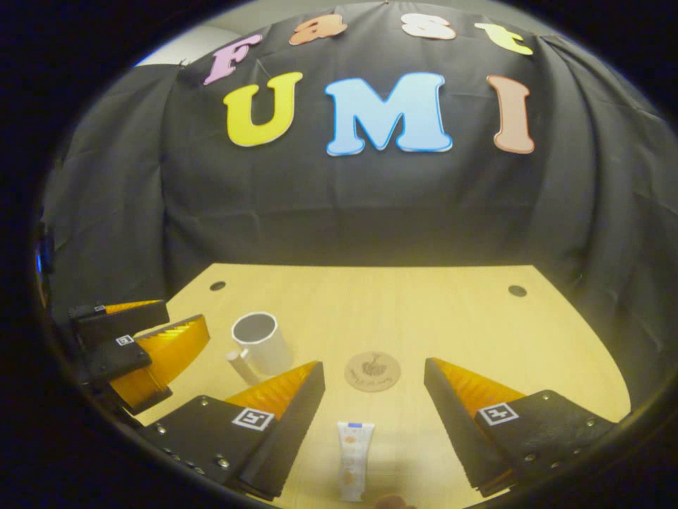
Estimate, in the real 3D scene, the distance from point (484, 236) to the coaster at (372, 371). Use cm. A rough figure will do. 55
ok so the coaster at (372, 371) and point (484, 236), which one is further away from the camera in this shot point (484, 236)
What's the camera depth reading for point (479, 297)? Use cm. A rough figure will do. 47
